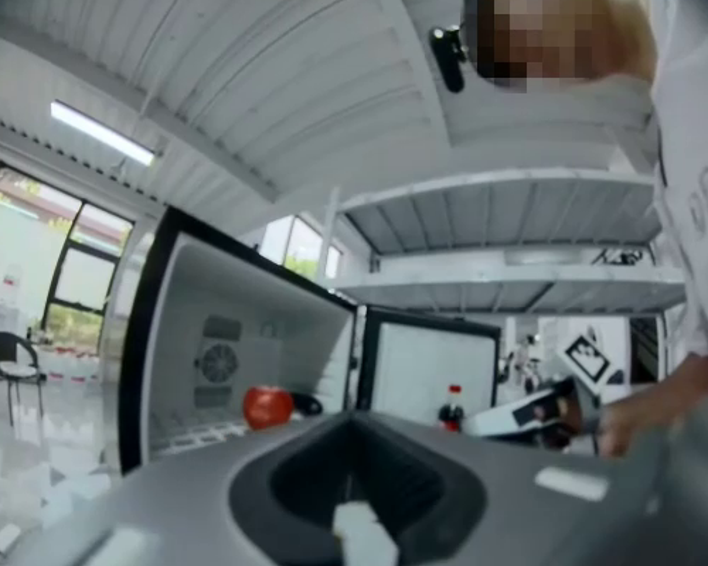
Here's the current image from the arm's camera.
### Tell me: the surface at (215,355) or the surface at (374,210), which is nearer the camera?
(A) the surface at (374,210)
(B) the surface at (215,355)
(B) the surface at (215,355)

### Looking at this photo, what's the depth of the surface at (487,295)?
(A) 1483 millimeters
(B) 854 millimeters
(B) 854 millimeters

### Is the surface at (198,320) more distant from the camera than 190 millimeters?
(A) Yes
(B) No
(A) Yes

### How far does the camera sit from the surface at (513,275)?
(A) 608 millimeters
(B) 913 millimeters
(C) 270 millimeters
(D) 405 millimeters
(A) 608 millimeters

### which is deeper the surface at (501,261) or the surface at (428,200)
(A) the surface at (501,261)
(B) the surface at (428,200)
(A) the surface at (501,261)

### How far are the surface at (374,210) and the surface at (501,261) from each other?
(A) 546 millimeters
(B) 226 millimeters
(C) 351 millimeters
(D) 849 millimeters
(D) 849 millimeters

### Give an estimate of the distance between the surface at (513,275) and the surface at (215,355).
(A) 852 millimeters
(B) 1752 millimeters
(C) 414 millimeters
(A) 852 millimeters

